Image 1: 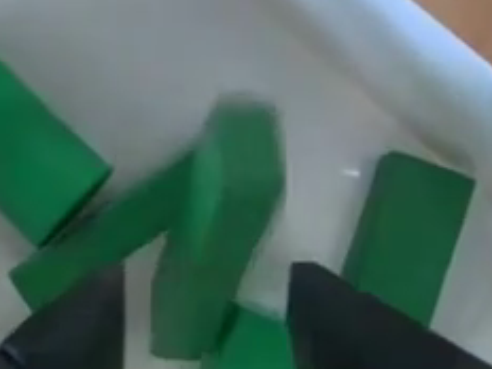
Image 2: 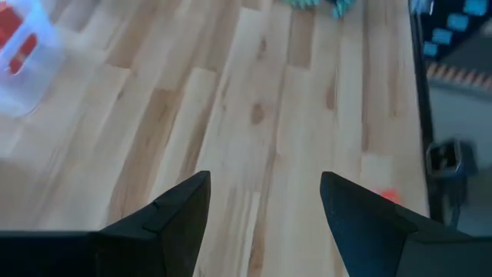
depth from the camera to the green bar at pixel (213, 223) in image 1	16.0 centimeters
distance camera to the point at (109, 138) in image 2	32.2 centimeters
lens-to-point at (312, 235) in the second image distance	30.5 centimeters
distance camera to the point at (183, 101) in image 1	20.7 centimeters
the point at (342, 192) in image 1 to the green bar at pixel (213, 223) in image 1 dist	6.3 centimeters
